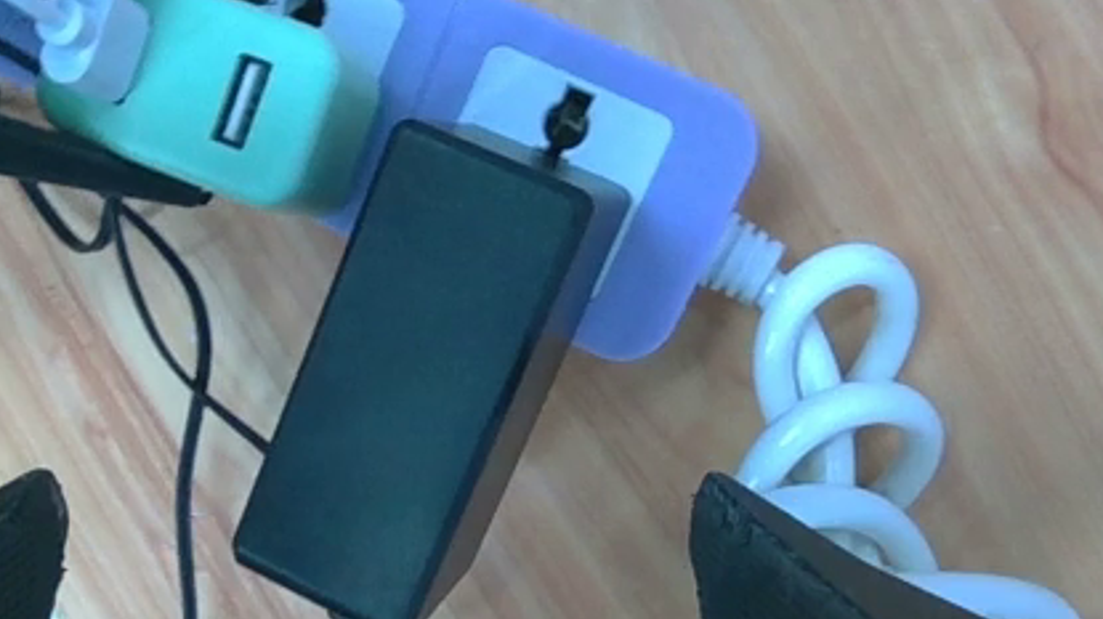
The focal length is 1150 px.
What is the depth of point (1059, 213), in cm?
20.5
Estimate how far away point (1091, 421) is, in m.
0.209
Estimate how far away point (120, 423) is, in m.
0.252
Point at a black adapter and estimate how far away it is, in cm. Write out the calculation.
Location: (490, 221)
Endpoints: (323, 604), (521, 146)
Span in the image = sqrt((521 - 323)^2 + (604 - 146)^2) = 499 px
True span: about 7.0 cm
Distance from the camera = focal length * true span / span in the image = 1150 * 7.0 / 499 = 16.1 cm
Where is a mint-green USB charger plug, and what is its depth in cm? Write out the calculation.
Location: (245, 112)
Endpoints: (179, 176), (246, 6)
Span in the image = sqrt((246 - 179)^2 + (176 - 6)^2) = 183 px
True span: about 2.5 cm
Distance from the camera = focal length * true span / span in the image = 1150 * 2.5 / 183 = 15.7 cm
